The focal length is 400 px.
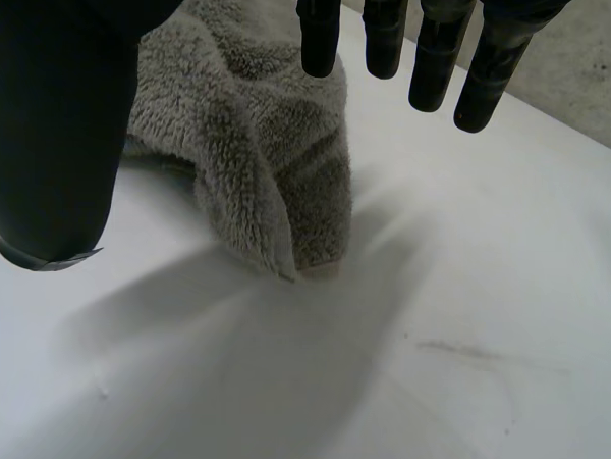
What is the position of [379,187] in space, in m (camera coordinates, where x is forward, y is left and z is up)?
(0.249, -0.046, 0.026)

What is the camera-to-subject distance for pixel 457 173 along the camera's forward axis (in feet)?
0.981

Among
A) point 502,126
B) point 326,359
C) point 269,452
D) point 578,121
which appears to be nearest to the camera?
point 269,452

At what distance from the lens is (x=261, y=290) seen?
0.162 metres

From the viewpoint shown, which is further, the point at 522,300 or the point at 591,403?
the point at 522,300

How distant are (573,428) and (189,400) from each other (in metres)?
0.152

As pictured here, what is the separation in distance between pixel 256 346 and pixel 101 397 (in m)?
0.050

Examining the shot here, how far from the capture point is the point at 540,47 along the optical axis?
1.741 ft

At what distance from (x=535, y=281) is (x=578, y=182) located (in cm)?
21.0

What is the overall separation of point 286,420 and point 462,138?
1.012ft

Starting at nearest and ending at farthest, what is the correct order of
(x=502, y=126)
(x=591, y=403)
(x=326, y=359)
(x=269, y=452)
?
1. (x=269, y=452)
2. (x=326, y=359)
3. (x=591, y=403)
4. (x=502, y=126)

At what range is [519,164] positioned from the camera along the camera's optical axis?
0.357 m

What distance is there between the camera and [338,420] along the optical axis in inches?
5.27

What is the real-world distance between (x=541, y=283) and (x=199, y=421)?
202 millimetres

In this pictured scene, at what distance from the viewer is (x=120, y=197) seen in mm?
174

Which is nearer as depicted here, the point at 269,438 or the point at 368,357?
the point at 269,438

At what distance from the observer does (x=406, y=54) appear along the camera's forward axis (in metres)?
0.528

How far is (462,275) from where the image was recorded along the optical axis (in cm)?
21.1

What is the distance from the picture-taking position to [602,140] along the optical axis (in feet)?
1.739

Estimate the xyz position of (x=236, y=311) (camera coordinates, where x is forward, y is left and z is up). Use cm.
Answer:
(15.1, 2.6, -3.1)

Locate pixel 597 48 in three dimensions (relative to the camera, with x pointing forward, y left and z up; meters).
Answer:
(0.497, -0.366, 0.227)

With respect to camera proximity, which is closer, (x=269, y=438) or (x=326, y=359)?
(x=269, y=438)

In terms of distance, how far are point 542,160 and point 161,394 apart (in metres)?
0.401
